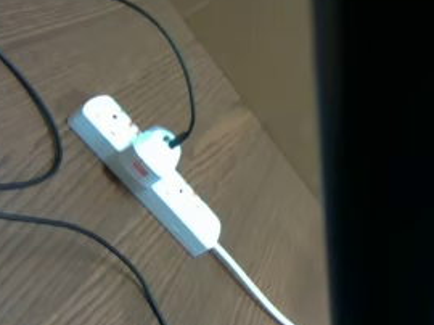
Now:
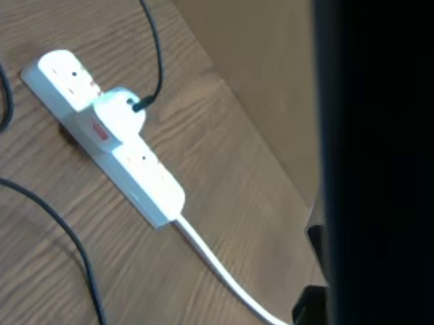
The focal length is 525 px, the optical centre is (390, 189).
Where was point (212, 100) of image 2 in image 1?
[241, 132]
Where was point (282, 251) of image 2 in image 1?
[315, 274]
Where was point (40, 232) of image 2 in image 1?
[92, 265]
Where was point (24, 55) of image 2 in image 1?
[70, 103]
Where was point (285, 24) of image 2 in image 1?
[306, 55]
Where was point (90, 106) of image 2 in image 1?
[130, 146]
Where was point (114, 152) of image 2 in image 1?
[154, 186]
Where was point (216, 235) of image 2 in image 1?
[251, 261]
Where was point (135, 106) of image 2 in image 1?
[171, 143]
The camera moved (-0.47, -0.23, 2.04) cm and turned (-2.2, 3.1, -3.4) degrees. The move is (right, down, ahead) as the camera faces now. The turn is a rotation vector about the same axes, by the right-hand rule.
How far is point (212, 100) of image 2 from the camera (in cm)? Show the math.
In image 1: (241, 132)
Lens distortion: small
Corrected for the turn = (241, 132) rotated by (2.2, -3.1, 3.4) degrees = (213, 101)
Disparity in x = 213 − 212 = 1 px, too small to triangulate
Depth by eye ≈ 84.2 cm
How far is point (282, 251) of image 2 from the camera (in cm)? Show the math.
In image 1: (315, 274)
Lens distortion: small
Corrected for the turn = (315, 274) rotated by (2.2, -3.1, 3.4) degrees = (282, 249)
Disparity in y = 249 − 251 = -2 px, too small to triangulate
Depth by eye ≈ 85.2 cm
